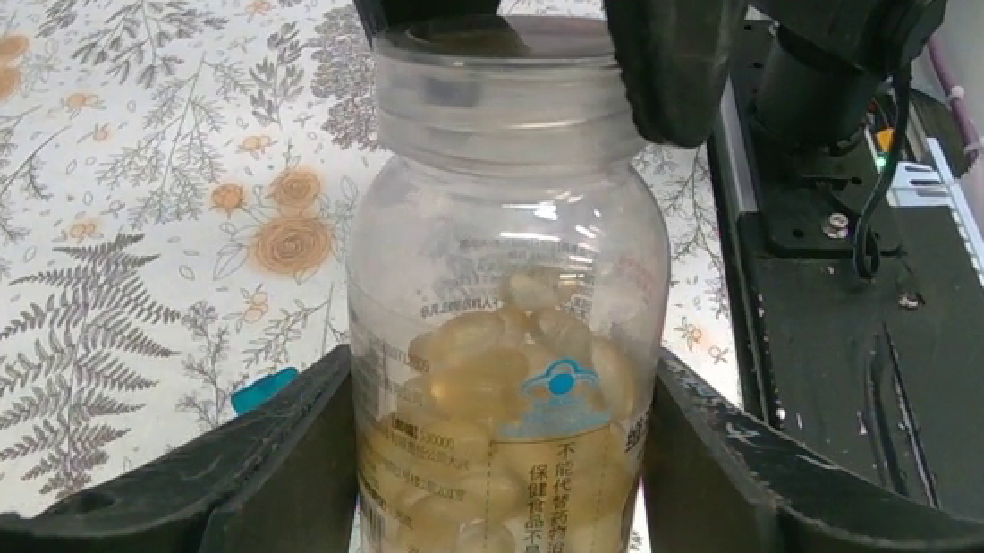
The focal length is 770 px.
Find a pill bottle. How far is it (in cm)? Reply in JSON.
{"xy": [510, 260], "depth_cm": 10.1}
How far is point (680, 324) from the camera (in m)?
0.39
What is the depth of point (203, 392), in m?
0.37
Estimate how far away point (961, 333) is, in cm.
37.8
